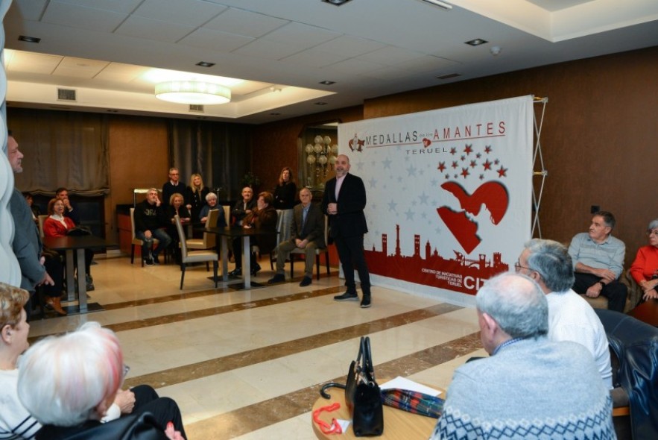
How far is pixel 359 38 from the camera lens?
14.1ft

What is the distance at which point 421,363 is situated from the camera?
3.67m

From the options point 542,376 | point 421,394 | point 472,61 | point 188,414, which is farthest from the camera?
point 472,61

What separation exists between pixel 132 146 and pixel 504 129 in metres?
7.13

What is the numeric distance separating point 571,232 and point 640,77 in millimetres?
1613

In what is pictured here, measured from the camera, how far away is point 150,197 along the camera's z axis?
7.80 meters

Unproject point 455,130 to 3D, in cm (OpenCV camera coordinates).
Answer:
(140, -99, 534)

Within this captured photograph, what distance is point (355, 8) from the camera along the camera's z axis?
3592 mm

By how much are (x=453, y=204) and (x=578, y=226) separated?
4.23ft

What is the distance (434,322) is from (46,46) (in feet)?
14.8

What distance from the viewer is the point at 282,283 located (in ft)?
21.2

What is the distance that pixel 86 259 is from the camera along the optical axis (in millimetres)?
6043

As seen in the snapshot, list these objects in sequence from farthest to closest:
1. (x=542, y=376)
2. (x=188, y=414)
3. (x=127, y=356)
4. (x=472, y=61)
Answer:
(x=472, y=61) > (x=127, y=356) > (x=188, y=414) > (x=542, y=376)

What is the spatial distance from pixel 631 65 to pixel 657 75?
26 centimetres

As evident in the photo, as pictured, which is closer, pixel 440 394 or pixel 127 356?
pixel 440 394

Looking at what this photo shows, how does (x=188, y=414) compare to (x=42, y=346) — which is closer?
(x=42, y=346)

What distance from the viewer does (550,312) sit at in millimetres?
1903

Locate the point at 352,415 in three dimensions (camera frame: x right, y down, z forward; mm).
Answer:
(81, 661, 1643)

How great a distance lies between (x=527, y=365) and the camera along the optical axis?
3.94 feet

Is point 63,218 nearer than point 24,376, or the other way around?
point 24,376

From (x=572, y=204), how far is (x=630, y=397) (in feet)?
12.1

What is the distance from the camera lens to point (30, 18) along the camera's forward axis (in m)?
3.76

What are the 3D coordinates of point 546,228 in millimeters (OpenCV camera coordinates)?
(2399, 94, 5336)
